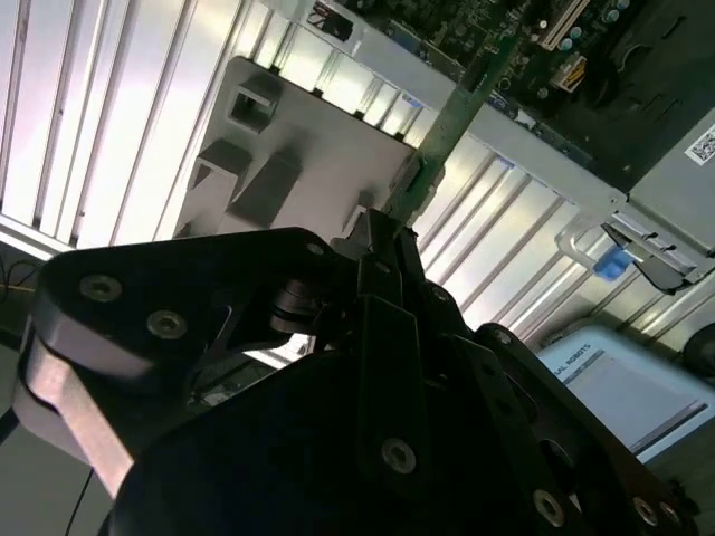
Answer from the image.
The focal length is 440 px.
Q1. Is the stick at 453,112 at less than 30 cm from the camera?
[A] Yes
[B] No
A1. A

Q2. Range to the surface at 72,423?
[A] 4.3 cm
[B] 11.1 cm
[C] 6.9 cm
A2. C

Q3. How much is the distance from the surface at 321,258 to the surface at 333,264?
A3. 0.4 cm

